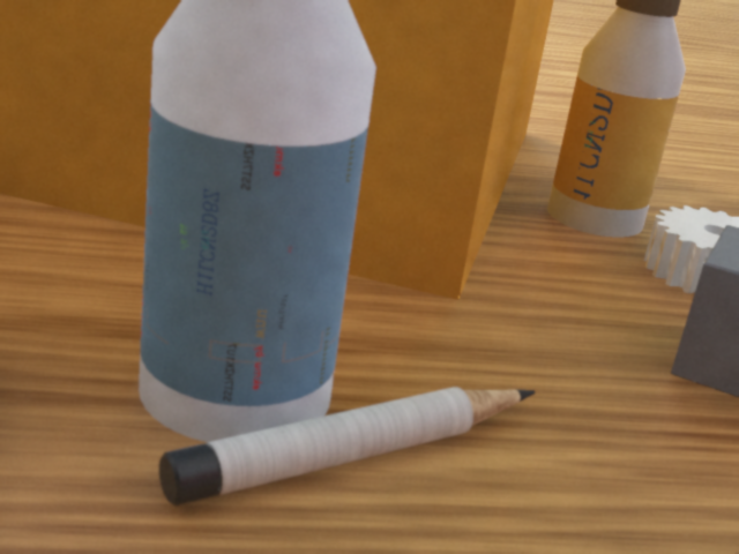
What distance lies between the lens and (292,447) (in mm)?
311

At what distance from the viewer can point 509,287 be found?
1.517ft

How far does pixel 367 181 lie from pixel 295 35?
15.5 centimetres

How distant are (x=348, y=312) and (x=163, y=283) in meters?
0.12

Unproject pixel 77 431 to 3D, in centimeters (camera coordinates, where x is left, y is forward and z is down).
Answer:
(9.1, 32.7, 4.8)

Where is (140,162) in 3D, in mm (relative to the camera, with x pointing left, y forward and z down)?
(100, 456, -50)

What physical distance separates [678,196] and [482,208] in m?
0.20

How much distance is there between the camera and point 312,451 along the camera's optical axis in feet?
1.03

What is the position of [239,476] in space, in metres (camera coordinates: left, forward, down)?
(0.038, 0.302, 0.058)

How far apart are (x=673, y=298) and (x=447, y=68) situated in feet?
0.52

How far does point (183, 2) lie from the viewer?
296 mm

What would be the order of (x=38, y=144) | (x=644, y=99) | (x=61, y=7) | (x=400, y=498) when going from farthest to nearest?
1. (x=644, y=99)
2. (x=38, y=144)
3. (x=61, y=7)
4. (x=400, y=498)

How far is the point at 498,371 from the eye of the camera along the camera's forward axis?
39.5 cm

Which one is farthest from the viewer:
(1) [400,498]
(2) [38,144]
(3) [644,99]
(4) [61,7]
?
(3) [644,99]

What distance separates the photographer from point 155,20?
428mm

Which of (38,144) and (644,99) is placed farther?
(644,99)

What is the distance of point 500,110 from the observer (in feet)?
1.43

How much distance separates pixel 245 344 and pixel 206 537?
0.190ft

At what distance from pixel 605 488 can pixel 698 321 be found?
94 mm

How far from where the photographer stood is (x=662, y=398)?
0.39 metres

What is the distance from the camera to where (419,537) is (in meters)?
0.30

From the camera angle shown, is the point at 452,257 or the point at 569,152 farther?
the point at 569,152
